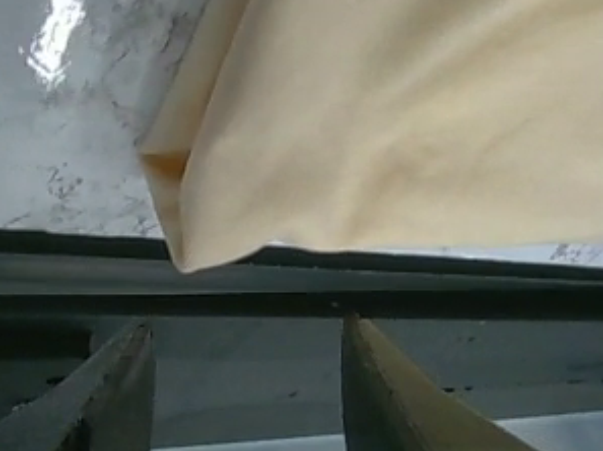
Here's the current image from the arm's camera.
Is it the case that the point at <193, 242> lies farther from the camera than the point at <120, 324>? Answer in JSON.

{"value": false}

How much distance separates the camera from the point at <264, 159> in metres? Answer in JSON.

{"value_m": 0.160}

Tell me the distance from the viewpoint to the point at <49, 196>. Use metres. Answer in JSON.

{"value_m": 0.184}

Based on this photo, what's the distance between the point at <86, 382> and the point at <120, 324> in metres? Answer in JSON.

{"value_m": 0.141}

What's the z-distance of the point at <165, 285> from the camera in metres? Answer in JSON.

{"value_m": 0.243}

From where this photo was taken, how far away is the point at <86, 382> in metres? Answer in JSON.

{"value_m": 0.107}

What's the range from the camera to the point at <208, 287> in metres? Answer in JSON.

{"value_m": 0.251}

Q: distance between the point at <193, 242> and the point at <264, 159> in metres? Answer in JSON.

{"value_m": 0.023}

